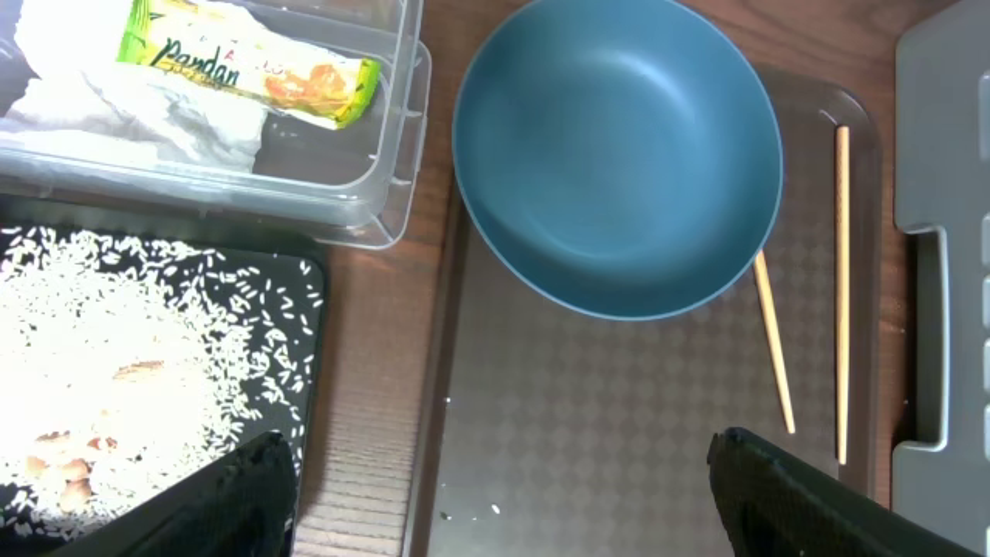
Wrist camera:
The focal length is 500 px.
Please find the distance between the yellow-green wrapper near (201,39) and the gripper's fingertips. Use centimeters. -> Roughly 30.9 cm.
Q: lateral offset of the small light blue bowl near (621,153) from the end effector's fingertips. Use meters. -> Roughly 0.083 m right.
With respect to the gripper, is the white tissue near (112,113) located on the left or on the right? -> Left.
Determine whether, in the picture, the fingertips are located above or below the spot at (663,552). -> The fingertips appear above the spot at (663,552) in the picture.
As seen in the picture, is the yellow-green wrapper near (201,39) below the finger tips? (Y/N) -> N.
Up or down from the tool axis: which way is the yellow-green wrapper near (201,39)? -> The gripper should go up.
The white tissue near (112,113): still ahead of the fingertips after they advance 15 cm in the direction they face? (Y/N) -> Y.
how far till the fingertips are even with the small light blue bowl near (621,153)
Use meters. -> 0.273 m ahead.
